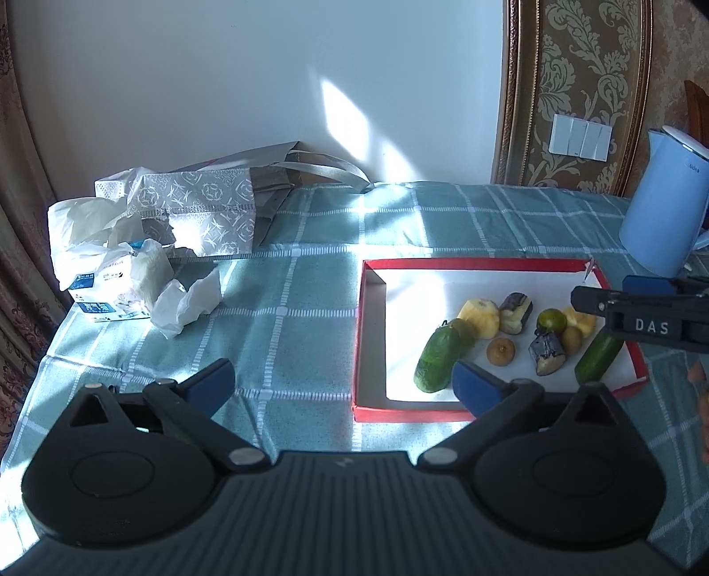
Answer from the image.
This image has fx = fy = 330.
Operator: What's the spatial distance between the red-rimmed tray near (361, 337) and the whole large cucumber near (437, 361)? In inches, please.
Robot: 3.3 in
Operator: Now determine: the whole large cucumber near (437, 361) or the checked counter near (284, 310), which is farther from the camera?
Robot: The checked counter
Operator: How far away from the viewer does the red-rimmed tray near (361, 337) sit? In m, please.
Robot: 0.323 m
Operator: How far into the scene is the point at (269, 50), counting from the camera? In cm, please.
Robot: 54.4 cm
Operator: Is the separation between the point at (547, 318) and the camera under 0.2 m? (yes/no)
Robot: No
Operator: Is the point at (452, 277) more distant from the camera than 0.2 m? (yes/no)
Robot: Yes
